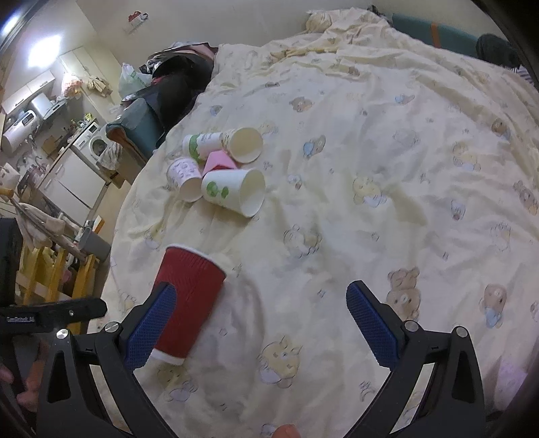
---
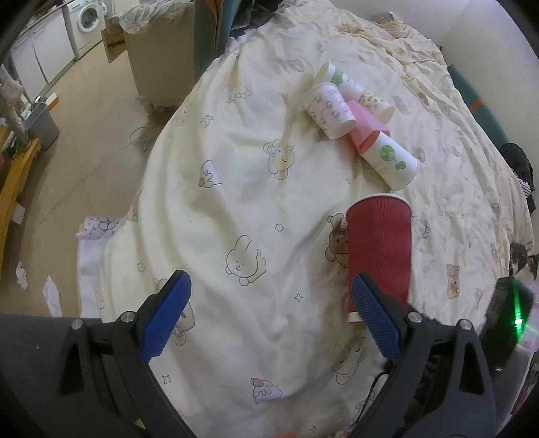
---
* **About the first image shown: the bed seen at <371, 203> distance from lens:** 0.25 m.
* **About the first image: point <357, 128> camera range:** 0.32 m.
